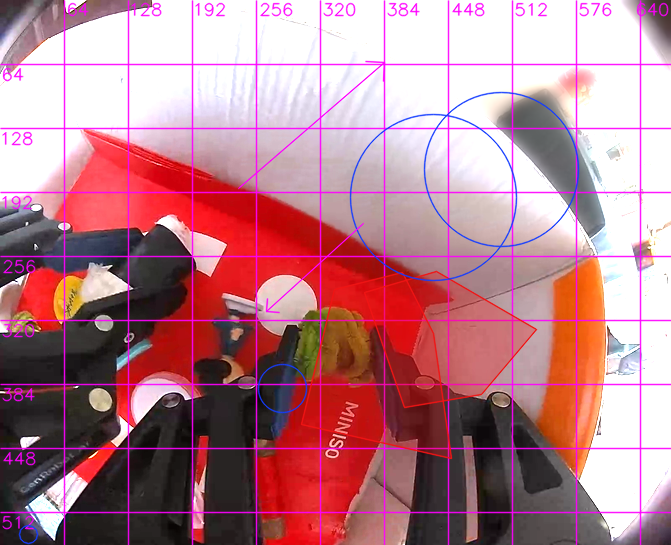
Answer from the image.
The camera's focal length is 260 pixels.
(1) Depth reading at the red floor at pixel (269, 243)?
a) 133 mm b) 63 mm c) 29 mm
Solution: a) 133 mm
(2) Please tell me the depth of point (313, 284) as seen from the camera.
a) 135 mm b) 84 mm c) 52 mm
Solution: a) 135 mm
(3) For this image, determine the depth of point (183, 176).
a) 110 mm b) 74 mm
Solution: a) 110 mm
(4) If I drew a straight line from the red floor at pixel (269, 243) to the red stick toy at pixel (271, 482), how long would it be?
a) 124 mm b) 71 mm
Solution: a) 124 mm
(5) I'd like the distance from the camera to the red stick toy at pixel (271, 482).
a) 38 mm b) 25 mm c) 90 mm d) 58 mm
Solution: c) 90 mm
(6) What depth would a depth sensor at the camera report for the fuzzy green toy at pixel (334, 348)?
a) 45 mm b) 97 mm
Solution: b) 97 mm
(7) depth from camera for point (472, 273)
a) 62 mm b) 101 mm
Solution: b) 101 mm
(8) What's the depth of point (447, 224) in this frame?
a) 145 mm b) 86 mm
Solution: b) 86 mm
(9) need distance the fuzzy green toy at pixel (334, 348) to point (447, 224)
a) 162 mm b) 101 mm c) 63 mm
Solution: c) 63 mm
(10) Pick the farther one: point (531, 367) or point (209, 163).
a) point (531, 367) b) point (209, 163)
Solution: b) point (209, 163)
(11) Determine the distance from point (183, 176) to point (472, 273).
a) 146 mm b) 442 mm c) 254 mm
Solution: a) 146 mm
